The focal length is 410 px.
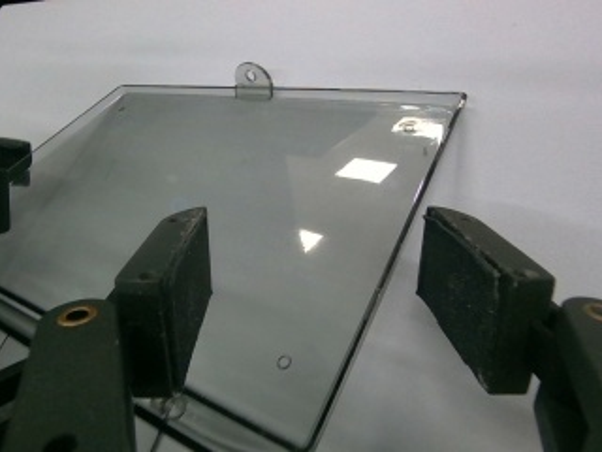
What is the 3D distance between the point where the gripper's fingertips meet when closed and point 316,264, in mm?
25

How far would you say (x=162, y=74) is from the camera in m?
0.229

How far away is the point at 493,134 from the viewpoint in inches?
5.34

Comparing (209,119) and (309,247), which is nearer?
(309,247)

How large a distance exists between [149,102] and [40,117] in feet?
0.324

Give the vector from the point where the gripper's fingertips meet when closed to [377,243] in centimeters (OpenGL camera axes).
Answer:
(1.8, 0.1, -2.0)

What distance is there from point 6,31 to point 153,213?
338 mm

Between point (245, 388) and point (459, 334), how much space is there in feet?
0.231

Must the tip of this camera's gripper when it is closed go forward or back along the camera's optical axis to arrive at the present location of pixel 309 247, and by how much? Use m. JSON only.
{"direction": "forward", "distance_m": 0.028}

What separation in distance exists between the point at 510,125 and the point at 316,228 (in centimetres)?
7.2

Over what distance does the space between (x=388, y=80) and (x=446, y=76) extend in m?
0.022

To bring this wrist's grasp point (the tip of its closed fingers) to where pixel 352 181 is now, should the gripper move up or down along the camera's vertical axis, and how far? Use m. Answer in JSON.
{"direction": "up", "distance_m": 0.022}

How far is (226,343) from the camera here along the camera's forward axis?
135 millimetres

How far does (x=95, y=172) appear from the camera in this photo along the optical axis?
0.210 meters

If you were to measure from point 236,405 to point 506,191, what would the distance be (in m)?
0.105

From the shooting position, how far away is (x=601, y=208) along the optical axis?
0.373 feet

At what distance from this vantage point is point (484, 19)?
0.524 feet

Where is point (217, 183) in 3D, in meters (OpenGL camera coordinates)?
(-0.035, 0.018, -0.172)

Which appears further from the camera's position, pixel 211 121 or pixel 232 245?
pixel 211 121

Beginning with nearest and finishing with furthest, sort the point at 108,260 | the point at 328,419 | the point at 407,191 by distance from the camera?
the point at 328,419
the point at 407,191
the point at 108,260

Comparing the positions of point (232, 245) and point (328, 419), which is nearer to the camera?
point (328, 419)

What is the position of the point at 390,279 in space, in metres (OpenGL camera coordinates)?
(0.027, -0.016, -0.126)

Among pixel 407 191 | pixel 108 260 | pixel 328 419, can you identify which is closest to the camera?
pixel 328 419

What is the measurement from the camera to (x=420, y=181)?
0.449ft

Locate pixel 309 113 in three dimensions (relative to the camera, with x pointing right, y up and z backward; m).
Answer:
(0.003, 0.047, -0.171)

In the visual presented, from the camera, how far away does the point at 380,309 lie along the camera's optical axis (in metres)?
0.123

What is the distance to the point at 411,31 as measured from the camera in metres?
0.172
